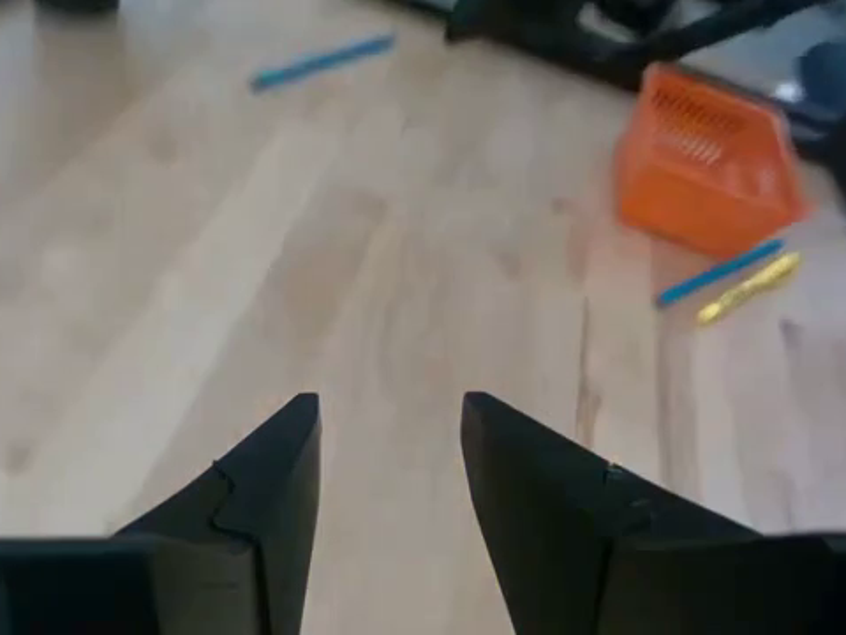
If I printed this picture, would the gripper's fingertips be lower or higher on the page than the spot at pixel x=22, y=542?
higher
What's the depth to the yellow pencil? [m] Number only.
0.411
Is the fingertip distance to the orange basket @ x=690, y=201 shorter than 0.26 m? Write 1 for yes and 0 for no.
0
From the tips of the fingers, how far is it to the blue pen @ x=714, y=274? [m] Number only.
0.392
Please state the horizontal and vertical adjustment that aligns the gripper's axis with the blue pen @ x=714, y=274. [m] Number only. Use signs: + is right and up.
(0.253, -0.050)
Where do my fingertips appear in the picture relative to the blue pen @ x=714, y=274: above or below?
below
